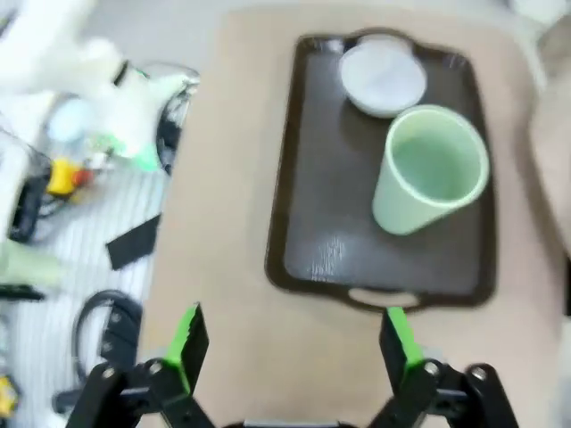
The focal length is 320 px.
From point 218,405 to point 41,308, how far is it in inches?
20.58

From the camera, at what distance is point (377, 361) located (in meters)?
0.350

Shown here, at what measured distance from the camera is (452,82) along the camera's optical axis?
0.432m

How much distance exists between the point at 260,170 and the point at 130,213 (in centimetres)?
32.6

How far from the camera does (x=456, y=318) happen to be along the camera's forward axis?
1.153 ft

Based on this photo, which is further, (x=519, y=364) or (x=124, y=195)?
(x=124, y=195)

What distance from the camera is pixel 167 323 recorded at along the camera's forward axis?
1.276 feet

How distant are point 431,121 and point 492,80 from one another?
0.310 m

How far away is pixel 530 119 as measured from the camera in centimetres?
40.6

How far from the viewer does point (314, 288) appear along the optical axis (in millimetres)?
371

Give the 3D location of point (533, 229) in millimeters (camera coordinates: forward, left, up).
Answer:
(366, -343, -11)

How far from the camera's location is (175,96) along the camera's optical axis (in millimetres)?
606

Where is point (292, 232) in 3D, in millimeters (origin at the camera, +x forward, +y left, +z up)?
(397, -3, -13)

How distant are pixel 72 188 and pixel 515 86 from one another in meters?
0.874

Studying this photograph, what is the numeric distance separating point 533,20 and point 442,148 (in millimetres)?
2092

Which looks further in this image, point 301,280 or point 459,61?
point 459,61

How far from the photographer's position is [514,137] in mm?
401

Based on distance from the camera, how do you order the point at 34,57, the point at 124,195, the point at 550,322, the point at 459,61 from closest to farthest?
the point at 34,57 → the point at 550,322 → the point at 459,61 → the point at 124,195

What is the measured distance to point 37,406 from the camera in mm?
503

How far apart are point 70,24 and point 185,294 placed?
42.0 centimetres

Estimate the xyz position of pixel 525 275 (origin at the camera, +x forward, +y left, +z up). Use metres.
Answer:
(0.352, -0.320, -0.072)

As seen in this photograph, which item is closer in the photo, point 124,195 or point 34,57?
point 34,57

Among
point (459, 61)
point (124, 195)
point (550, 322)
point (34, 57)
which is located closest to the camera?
point (34, 57)
